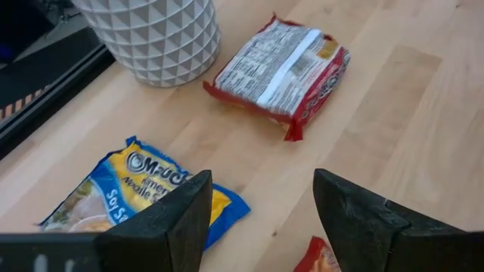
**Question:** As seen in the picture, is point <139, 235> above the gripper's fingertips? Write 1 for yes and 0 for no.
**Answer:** 0

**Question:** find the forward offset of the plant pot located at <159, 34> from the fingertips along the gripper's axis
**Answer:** 0.151 m

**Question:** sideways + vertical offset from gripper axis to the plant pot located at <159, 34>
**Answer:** left by 0.090 m, up by 0.069 m

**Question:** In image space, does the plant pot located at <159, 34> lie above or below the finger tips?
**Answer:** above

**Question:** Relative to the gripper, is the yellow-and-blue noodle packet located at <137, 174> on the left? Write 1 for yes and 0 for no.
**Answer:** 1

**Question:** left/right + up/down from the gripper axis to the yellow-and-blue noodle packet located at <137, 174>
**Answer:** left by 0.108 m, down by 0.052 m

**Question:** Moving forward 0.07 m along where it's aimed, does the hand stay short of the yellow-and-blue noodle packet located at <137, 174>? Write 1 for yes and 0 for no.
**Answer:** 1

